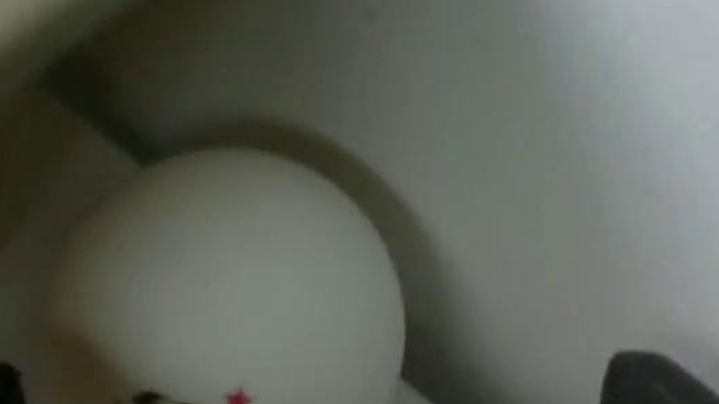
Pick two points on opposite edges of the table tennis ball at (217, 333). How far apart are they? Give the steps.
Physical size ~ 3.7 cm
Endpoints: (50, 333), (403, 333)
Apparent size = 403 - 50 = 353 px
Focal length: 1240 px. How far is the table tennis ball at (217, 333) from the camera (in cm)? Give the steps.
Distance = focal length * physical size / apparent size = 1240 * 3.7 / 353 = 13.0 cm
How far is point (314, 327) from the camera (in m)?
0.125
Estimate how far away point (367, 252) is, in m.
0.132
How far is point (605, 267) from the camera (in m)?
0.135
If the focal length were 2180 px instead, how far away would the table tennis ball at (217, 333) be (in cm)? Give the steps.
Distance = focal length * physical size / apparent size = 2180 * 3.7 / 353 = 22.8 cm
